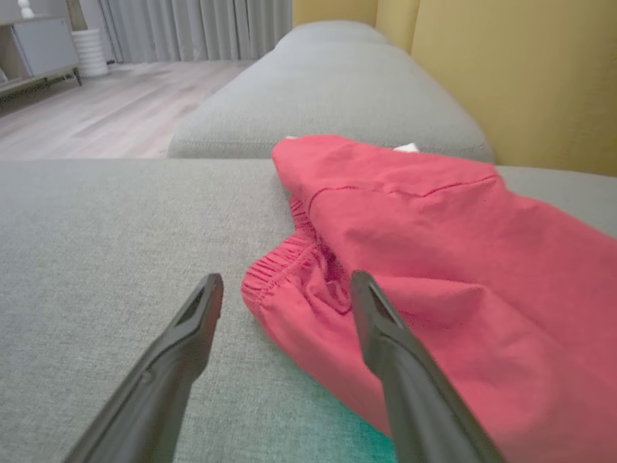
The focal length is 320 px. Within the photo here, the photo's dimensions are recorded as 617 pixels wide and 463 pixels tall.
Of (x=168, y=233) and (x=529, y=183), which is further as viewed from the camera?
(x=529, y=183)

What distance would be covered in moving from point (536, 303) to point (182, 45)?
3.863 meters

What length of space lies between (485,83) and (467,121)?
0.166 m

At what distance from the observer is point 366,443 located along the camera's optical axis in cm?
11.7

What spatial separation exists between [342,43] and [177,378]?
1.381 metres

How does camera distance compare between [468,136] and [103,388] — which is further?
[468,136]

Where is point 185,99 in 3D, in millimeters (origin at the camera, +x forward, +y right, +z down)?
(2033, -789, -845)

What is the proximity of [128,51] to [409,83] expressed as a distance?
3.626 meters

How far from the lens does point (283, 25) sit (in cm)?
311.4

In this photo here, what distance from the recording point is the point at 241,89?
0.680m

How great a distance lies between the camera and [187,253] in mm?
199

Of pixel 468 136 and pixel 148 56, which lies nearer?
pixel 468 136

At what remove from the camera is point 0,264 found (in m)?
0.188

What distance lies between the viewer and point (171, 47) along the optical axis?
10.586ft

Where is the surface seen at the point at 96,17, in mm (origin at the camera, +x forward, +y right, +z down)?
(2998, -2052, -2082)

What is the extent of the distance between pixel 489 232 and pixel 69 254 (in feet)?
0.832

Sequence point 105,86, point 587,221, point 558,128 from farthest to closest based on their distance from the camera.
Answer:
point 105,86, point 558,128, point 587,221

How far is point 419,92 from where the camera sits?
2.180ft

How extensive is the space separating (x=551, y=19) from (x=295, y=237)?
0.566 metres

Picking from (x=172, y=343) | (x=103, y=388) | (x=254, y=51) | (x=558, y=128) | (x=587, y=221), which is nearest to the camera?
(x=172, y=343)

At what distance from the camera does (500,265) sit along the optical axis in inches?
6.11

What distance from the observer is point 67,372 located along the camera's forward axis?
0.132 meters

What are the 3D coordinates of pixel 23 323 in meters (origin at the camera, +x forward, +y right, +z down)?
(0.151, -0.153, 0.049)
